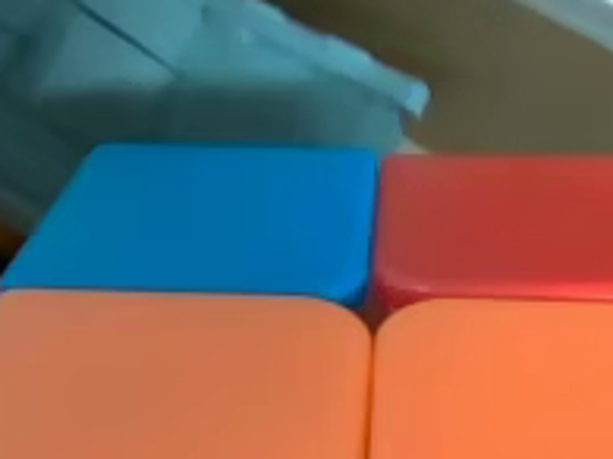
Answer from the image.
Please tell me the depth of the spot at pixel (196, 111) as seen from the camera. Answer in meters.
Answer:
Around 0.131 meters
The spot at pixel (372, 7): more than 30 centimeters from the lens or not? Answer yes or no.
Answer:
No
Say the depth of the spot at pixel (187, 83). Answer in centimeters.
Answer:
Around 13.1 centimeters
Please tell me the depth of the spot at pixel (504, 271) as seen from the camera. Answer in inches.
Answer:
Around 2.7 inches
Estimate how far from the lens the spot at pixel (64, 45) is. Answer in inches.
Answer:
Around 5.3 inches
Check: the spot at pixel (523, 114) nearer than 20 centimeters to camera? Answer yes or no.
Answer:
Yes
